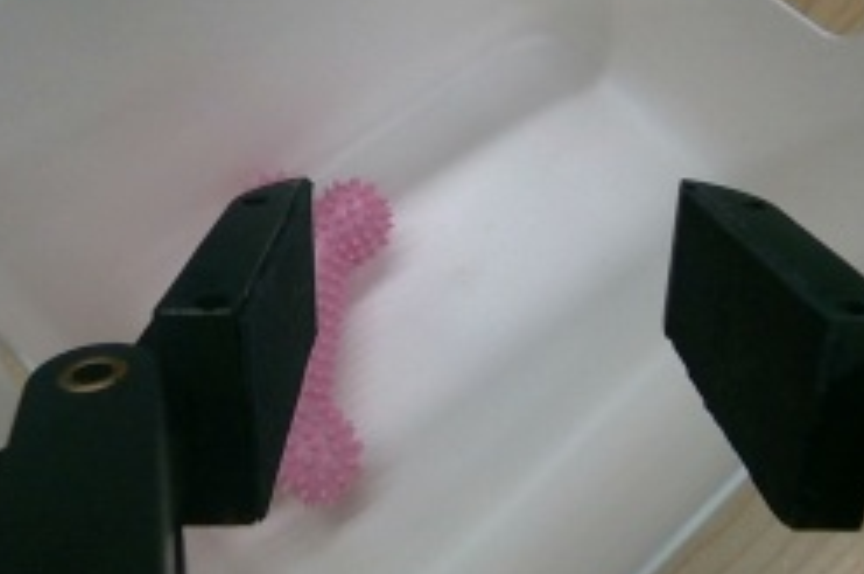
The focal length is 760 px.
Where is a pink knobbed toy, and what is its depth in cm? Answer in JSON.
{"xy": [351, 211], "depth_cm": 27.7}
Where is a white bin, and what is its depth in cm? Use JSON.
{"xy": [418, 8], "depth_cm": 29.9}
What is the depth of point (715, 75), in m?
0.30
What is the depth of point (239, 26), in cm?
24.2
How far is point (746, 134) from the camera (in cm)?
30.4
